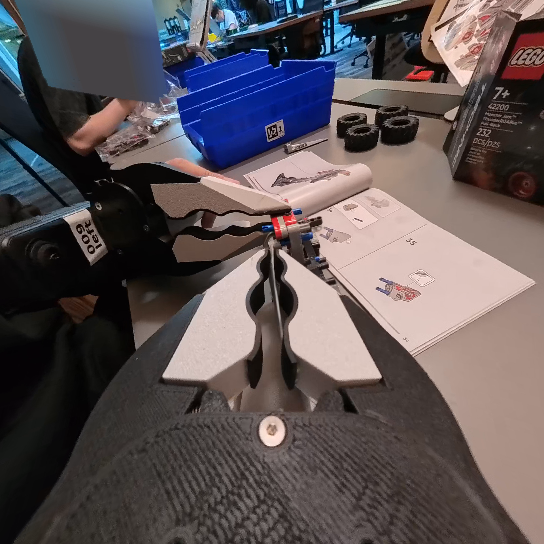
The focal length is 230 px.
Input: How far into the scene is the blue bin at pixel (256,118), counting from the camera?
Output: 16.5 inches
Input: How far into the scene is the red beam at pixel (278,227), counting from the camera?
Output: 6.0 inches
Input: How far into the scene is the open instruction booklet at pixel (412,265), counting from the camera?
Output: 8.7 inches
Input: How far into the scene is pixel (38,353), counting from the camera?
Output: 8.2 inches
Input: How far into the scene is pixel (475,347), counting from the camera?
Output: 6.5 inches
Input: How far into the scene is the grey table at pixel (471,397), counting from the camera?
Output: 5.8 inches
